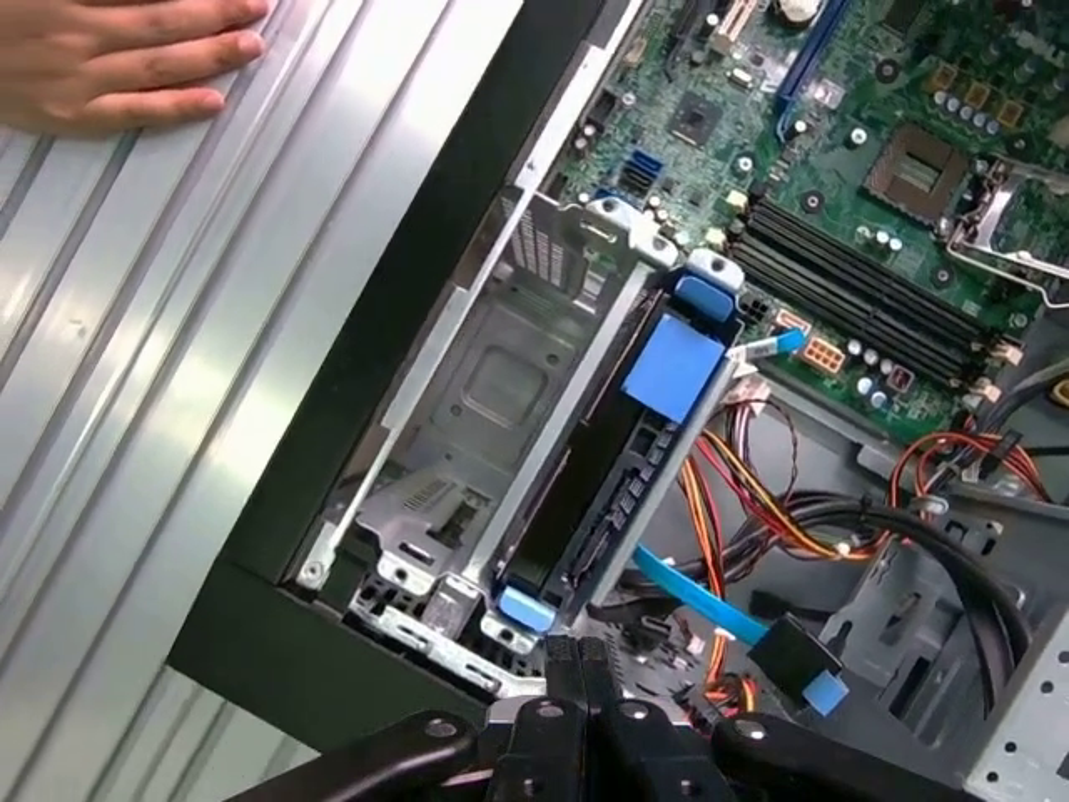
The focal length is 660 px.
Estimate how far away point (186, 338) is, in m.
0.357
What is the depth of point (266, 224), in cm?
35.5
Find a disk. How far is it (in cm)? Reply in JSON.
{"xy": [602, 477], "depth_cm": 19.8}
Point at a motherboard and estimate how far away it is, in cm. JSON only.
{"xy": [835, 151], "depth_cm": 32.8}
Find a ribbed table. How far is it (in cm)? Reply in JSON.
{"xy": [151, 385], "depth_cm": 35.7}
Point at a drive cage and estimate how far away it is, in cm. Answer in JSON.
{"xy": [476, 378], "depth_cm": 34.9}
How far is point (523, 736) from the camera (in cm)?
9.9
